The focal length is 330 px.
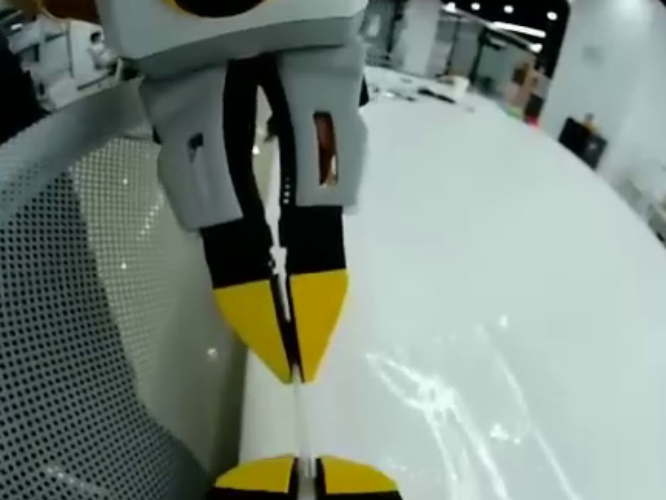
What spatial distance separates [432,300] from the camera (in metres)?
0.246

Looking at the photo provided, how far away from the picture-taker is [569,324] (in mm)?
257

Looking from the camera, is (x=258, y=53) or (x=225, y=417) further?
(x=225, y=417)

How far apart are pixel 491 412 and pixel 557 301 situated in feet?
0.567

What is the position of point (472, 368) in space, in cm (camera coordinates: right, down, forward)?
(10.0, 8.0, 20.4)

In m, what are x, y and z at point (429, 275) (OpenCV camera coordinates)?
(0.082, 0.020, 0.267)

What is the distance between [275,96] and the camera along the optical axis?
0.107 meters

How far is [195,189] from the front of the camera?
0.341 ft

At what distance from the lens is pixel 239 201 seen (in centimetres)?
10.7

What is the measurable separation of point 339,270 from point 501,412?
0.165 meters

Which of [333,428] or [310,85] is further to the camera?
[333,428]

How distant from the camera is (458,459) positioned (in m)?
0.153

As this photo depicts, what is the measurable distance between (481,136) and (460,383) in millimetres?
644

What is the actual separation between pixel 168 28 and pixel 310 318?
110mm

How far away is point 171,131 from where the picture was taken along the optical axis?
9.8cm

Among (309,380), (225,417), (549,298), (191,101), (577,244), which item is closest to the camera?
(191,101)

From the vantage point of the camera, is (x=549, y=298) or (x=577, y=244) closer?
(x=549, y=298)

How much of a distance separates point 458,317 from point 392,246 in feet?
0.284

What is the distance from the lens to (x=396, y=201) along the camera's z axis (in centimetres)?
34.7

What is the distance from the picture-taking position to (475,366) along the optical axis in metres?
0.205

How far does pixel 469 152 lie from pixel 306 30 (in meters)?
0.542

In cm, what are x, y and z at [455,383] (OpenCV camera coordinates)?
(8.4, 8.6, 19.3)

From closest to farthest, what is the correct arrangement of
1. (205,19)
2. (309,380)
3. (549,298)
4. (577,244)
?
(205,19) < (309,380) < (549,298) < (577,244)
